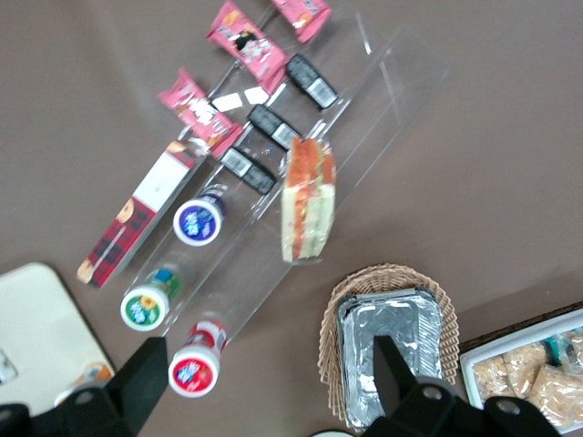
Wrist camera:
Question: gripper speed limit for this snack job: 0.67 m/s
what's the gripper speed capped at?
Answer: 0.67 m/s

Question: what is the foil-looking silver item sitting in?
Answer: a round-edged woven basket

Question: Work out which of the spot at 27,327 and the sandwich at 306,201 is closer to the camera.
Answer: the sandwich

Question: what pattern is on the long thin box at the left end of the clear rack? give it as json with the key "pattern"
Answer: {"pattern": "plaid"}

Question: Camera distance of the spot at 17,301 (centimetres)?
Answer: 60.5 cm

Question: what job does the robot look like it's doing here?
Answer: sorting or arranging snack items

